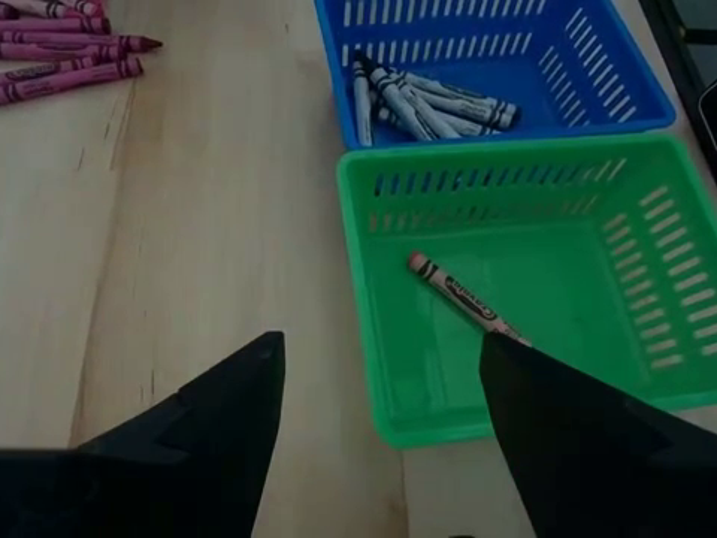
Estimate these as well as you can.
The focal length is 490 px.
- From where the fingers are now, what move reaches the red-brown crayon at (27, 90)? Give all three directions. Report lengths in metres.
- Approximately 0.184 metres left, 0.060 metres up and 0.184 metres forward.
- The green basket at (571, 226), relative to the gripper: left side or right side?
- Hmm, right.
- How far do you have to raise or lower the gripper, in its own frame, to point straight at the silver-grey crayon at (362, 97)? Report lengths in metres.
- Go 0.055 metres up.
